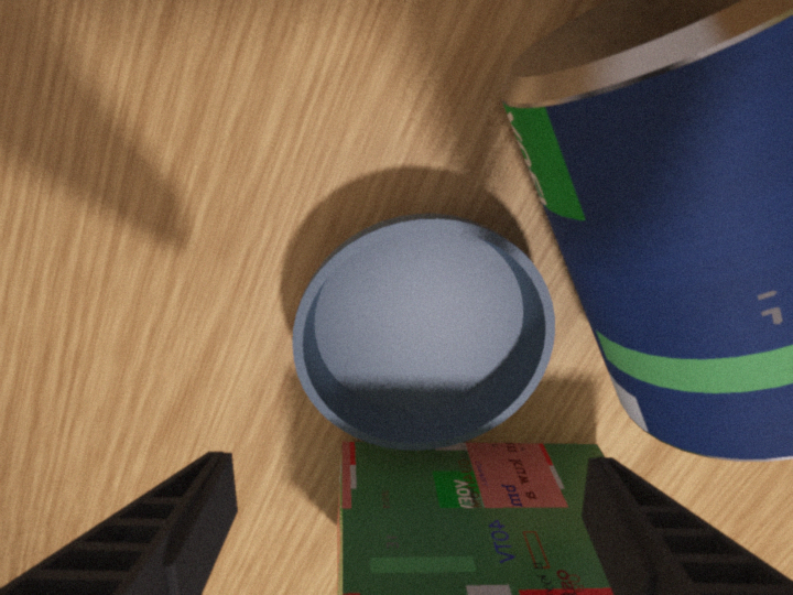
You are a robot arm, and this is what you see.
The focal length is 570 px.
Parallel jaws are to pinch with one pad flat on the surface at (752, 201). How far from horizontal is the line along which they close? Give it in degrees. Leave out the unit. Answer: 78
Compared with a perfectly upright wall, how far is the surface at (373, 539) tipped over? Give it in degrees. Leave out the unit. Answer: 0
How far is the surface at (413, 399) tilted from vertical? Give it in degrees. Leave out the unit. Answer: 90
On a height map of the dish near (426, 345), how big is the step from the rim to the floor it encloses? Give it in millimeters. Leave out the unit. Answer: 14
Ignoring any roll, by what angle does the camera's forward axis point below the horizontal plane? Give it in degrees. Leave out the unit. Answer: 64
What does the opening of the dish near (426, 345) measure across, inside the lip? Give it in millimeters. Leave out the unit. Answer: 76
